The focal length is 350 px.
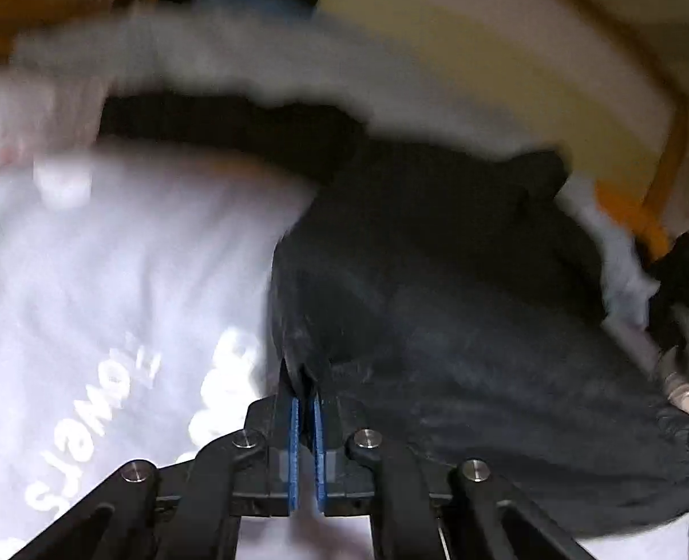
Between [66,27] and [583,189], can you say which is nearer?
[66,27]

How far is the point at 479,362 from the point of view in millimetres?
249

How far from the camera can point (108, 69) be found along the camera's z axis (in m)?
0.439

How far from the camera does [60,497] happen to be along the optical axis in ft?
0.274

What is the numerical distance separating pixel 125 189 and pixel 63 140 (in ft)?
0.543

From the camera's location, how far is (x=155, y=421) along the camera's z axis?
0.441ft

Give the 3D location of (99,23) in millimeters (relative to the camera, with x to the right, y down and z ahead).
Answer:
(-496, -552, 457)

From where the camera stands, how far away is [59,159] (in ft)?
0.942

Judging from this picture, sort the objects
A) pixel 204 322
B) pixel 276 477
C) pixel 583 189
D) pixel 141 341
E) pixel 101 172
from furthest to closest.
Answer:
pixel 583 189, pixel 101 172, pixel 204 322, pixel 141 341, pixel 276 477

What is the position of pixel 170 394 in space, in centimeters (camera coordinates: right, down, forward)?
(-8.3, 5.7, 14.9)

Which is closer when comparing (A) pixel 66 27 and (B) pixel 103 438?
(B) pixel 103 438

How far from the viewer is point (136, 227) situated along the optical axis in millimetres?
249

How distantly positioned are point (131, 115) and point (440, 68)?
88.2 centimetres

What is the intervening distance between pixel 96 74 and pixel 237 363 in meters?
0.593

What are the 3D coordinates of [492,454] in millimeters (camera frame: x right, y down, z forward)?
(90, 102, 177)

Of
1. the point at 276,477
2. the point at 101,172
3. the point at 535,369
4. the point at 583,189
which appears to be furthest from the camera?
the point at 583,189

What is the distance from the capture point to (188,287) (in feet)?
0.716

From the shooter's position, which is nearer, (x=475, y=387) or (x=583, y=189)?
(x=475, y=387)

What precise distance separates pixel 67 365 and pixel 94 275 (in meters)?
0.076

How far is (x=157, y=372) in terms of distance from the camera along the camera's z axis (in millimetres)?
156

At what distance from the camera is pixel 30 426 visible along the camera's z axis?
0.314 ft

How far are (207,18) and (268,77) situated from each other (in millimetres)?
247

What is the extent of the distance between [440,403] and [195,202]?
28.4 centimetres
